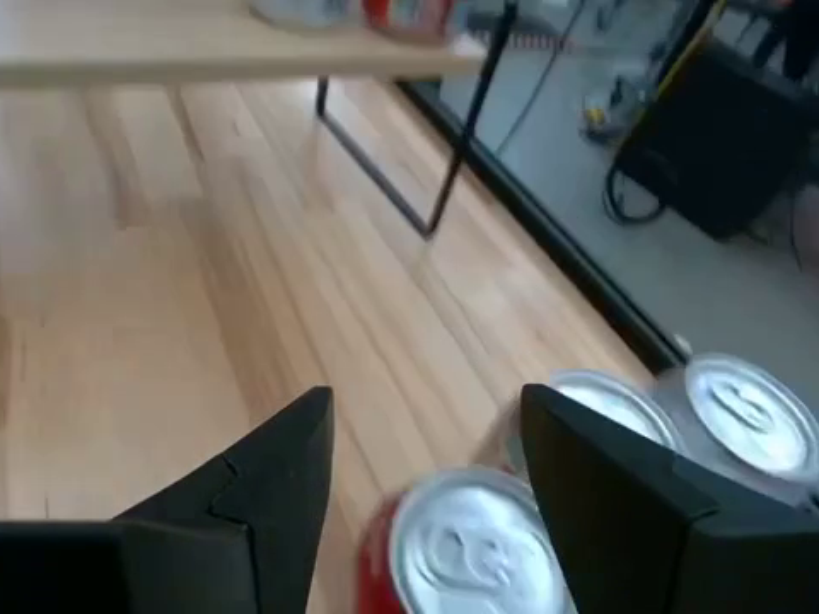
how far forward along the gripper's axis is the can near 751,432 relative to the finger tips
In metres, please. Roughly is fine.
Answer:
About 0.08 m along the axis.
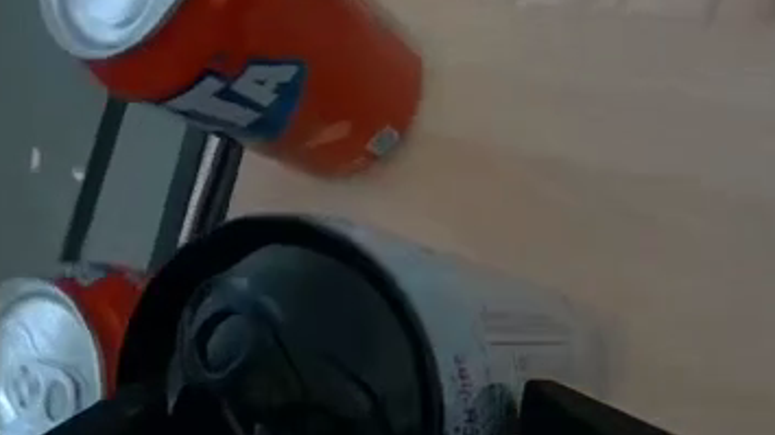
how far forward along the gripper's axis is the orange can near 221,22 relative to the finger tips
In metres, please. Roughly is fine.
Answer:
About 0.08 m along the axis.
